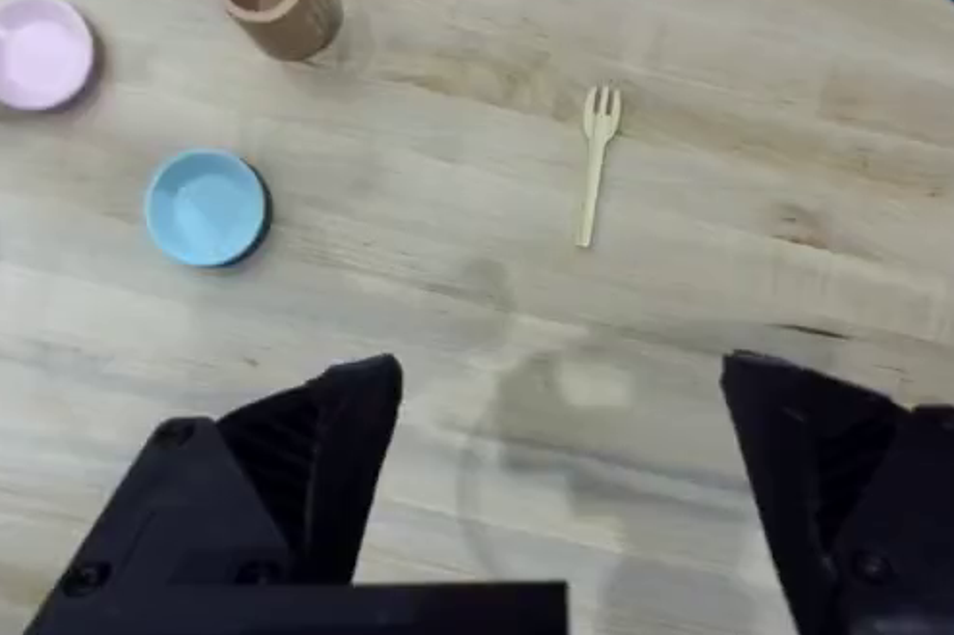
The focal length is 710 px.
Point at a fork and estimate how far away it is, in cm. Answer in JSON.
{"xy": [601, 109], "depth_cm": 49.1}
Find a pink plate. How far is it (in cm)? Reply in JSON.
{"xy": [35, 37], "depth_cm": 47.7}
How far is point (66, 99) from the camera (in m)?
0.47
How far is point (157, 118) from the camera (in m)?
0.48
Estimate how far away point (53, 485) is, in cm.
47.4
